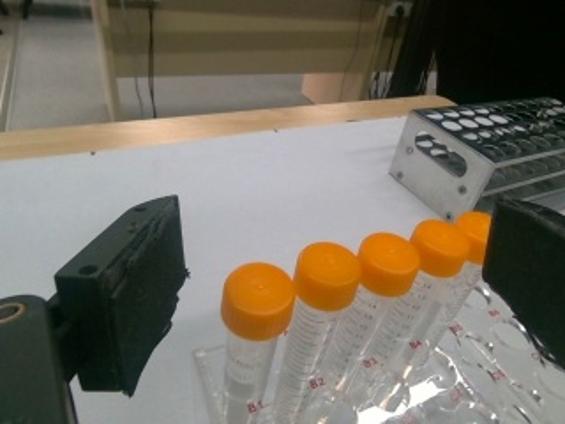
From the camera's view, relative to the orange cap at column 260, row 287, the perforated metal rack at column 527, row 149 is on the right.
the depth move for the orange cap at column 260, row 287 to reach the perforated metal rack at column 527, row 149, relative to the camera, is farther
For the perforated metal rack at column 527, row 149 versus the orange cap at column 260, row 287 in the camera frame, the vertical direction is up.
